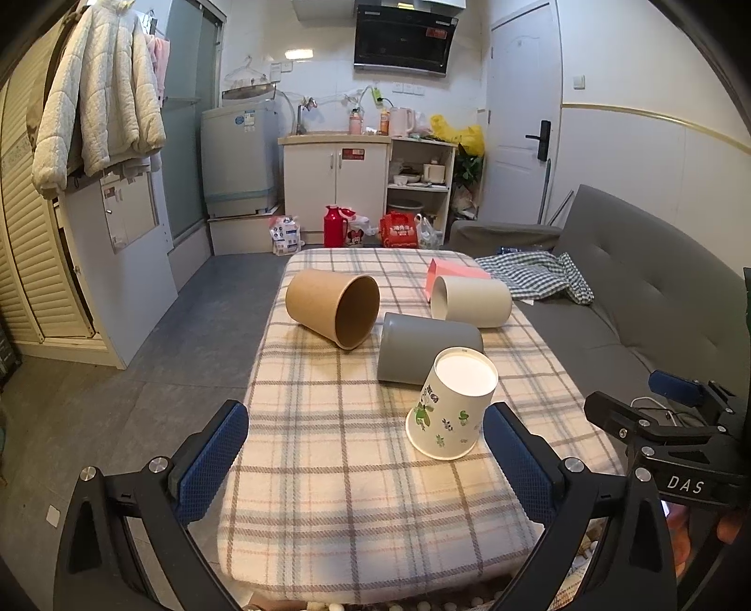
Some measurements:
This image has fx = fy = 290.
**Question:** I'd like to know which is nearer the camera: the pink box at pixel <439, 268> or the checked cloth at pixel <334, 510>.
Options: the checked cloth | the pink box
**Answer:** the checked cloth

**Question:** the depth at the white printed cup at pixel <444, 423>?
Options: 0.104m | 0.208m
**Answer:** 0.208m

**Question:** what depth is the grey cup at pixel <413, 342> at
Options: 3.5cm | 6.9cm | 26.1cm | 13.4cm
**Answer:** 26.1cm

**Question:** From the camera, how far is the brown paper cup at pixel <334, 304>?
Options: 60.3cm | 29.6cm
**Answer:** 29.6cm

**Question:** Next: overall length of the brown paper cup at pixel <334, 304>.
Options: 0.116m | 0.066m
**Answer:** 0.116m

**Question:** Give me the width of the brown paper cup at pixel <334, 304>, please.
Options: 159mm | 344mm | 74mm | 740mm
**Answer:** 74mm

